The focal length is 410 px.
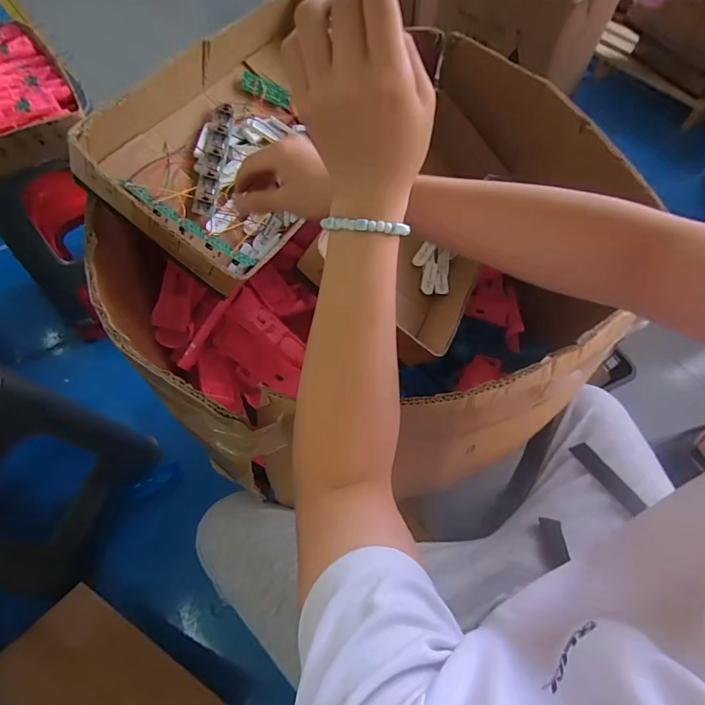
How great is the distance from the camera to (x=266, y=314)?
0.591 meters

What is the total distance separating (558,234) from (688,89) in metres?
2.051

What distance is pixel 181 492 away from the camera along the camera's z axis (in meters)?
1.025

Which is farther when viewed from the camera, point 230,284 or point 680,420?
point 680,420

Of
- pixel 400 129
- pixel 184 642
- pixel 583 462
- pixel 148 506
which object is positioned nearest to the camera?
pixel 400 129

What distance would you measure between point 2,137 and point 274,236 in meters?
0.598

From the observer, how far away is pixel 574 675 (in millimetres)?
186

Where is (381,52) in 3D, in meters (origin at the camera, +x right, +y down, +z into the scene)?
(0.016, -0.167, 0.229)

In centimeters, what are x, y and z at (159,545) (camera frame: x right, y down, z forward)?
(-44.0, 43.8, 93.8)

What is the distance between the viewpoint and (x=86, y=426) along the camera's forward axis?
2.844ft

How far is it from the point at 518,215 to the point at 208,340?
43.0cm

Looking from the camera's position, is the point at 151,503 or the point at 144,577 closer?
the point at 144,577

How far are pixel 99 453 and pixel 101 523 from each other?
0.483ft

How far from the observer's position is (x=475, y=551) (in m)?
0.475

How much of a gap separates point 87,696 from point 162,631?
0.158 metres

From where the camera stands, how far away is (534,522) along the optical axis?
0.498 metres

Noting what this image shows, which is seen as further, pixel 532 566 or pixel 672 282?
pixel 532 566

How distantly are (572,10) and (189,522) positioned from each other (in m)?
1.904

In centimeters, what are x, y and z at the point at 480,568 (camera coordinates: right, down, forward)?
(14.0, 23.6, 45.1)

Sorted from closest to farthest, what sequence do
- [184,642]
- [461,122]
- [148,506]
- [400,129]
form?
[400,129]
[461,122]
[184,642]
[148,506]

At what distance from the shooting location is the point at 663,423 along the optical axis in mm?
1002

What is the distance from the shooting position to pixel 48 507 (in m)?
0.771

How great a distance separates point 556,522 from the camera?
0.485 m
